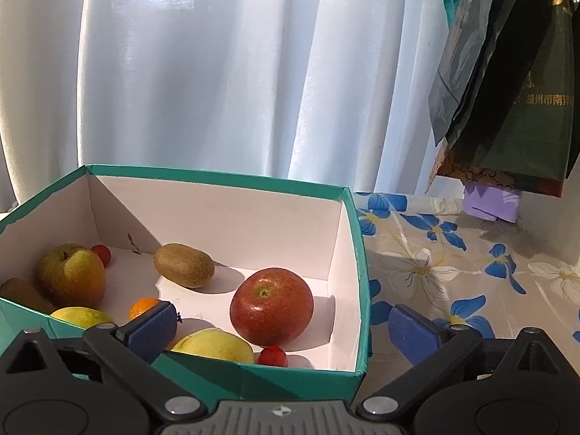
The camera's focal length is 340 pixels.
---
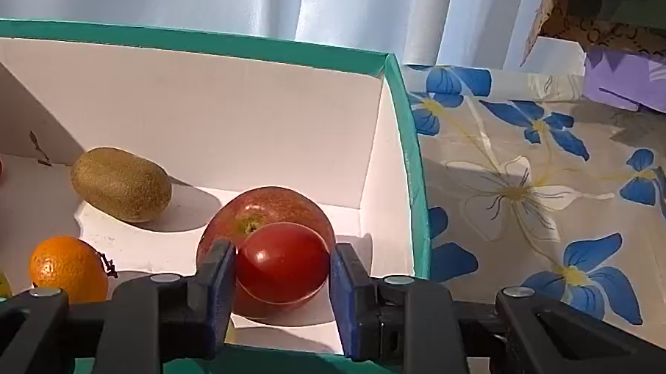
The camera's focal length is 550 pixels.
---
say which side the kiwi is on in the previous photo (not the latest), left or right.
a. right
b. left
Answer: b.
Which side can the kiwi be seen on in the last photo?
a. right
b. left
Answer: b.
